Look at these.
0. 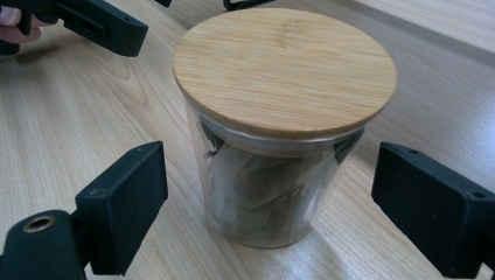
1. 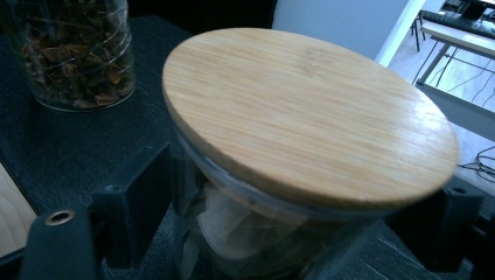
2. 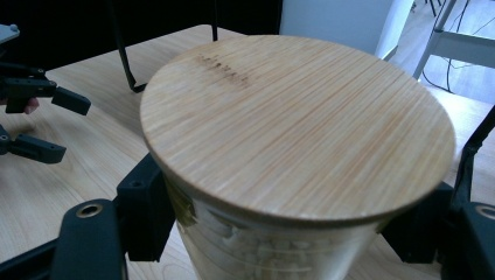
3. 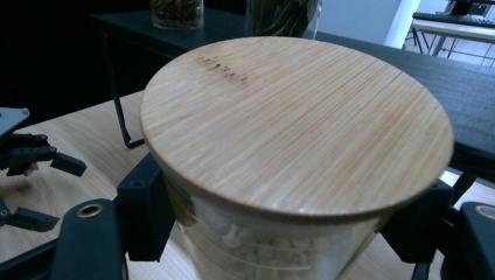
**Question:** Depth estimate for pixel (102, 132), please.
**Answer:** about 0.491 meters

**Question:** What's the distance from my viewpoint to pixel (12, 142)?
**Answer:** about 0.306 meters

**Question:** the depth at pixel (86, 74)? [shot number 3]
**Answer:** about 1.061 meters

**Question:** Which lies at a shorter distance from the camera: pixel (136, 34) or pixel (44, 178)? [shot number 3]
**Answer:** pixel (136, 34)

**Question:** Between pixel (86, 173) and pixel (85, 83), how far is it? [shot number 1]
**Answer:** about 0.061 meters

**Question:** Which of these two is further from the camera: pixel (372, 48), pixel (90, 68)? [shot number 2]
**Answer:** pixel (372, 48)

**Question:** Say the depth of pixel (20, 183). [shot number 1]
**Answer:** about 0.121 meters

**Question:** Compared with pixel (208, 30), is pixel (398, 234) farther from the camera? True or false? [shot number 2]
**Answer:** false

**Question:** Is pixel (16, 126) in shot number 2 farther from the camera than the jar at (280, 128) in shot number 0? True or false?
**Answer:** true

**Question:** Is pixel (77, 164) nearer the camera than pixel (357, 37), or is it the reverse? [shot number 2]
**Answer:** pixel (77, 164)

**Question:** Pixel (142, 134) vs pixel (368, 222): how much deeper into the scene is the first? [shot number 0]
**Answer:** about 0.037 meters

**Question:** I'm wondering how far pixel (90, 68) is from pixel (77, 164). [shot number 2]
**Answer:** about 0.284 meters

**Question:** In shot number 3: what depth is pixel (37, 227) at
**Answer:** about 0.272 meters

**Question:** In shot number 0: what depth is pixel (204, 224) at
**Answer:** about 0.129 meters

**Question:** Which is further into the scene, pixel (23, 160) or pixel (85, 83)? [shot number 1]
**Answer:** pixel (85, 83)

